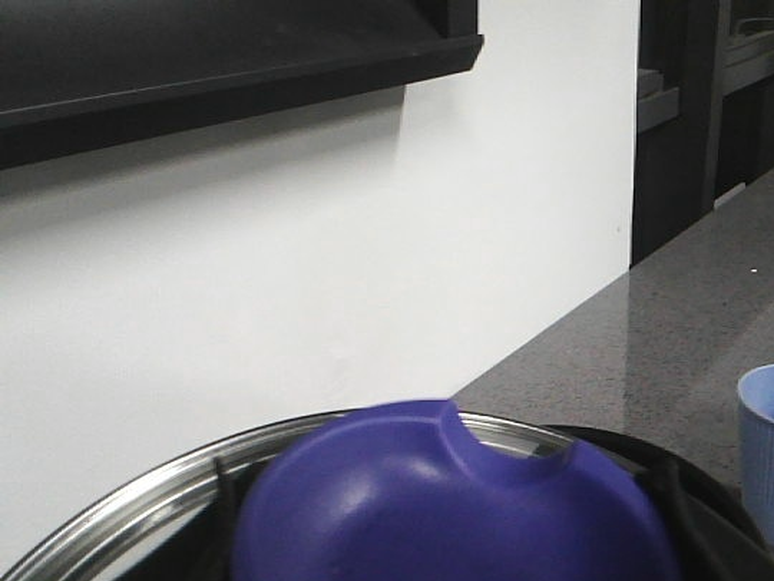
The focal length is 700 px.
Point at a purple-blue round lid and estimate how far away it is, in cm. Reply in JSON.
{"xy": [409, 555], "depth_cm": 9.0}
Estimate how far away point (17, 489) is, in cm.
38.8
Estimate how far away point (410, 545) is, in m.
0.091
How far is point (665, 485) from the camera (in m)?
0.095
